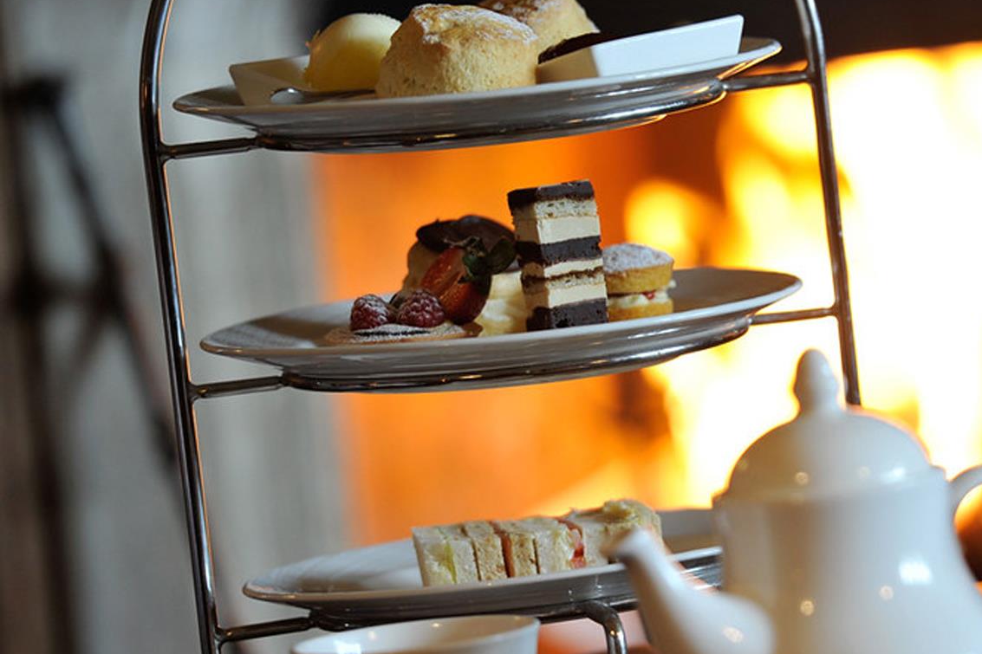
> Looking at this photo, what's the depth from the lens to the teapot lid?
0.790 m
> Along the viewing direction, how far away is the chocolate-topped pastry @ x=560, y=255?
1.031 m
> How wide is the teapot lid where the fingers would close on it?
0.056 m
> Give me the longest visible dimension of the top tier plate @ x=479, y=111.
0.235 m
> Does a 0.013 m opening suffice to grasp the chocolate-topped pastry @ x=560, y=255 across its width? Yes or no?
no
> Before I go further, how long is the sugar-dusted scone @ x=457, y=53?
0.061 m
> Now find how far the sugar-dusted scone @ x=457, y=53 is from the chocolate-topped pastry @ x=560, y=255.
0.099 m
